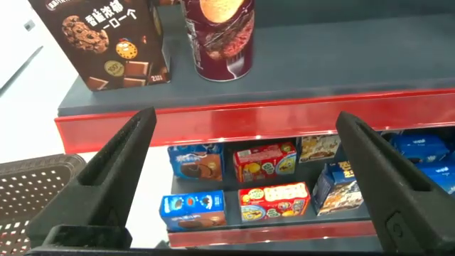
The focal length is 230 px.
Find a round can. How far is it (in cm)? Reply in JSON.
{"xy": [220, 18], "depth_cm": 20.1}
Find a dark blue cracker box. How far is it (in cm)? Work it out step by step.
Pixel: (192, 210)
Endpoints: (160, 214), (224, 208)
Span in pixels = √((224 − 160)² + (214 − 208)²) = 64 px
True span ≈ 13.6 cm
Distance = focal length × true span / span in pixels = 230 × 13.6 / 64 = 48.9 cm
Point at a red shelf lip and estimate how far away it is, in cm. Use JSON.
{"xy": [392, 110], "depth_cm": 23.7}
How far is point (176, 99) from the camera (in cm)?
23.9
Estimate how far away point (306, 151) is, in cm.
62.5
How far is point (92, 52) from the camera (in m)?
0.22
